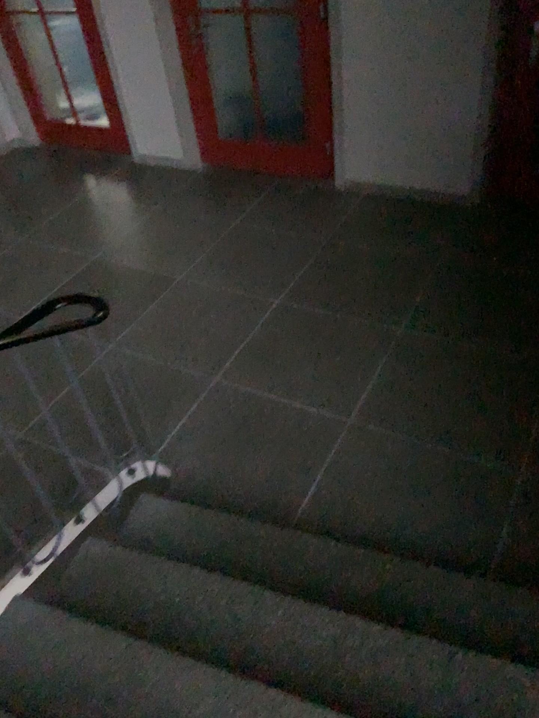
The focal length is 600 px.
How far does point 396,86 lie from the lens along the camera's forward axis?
3.66 meters

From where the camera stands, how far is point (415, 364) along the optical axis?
2.91 meters

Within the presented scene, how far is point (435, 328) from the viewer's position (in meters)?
3.09

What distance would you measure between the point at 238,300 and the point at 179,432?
1.00 m

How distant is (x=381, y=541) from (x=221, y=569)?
23.8 inches

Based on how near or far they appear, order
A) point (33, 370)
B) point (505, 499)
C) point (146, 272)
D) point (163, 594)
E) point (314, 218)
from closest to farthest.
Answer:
point (163, 594) → point (505, 499) → point (33, 370) → point (146, 272) → point (314, 218)

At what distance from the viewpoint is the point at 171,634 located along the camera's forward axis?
1.71m

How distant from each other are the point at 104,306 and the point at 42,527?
4.73 ft

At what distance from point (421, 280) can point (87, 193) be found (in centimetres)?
276

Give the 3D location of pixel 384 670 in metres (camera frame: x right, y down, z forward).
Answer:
(0.32, 0.87, 1.63)

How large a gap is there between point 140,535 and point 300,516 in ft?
2.04

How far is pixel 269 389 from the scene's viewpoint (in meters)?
2.90

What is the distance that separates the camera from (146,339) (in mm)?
3277

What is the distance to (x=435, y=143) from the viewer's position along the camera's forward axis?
3.76 m

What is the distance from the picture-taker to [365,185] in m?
4.20

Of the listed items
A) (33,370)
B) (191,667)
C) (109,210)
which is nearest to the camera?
(191,667)

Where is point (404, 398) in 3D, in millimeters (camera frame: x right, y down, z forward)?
(629, 217, 2762)

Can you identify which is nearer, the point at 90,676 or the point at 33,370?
the point at 90,676

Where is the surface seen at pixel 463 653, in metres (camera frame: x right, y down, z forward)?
(0.54, 0.84, 1.66)

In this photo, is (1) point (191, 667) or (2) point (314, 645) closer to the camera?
(1) point (191, 667)

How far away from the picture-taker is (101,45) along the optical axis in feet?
14.7

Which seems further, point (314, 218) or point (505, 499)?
point (314, 218)

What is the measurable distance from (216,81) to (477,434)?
3233mm
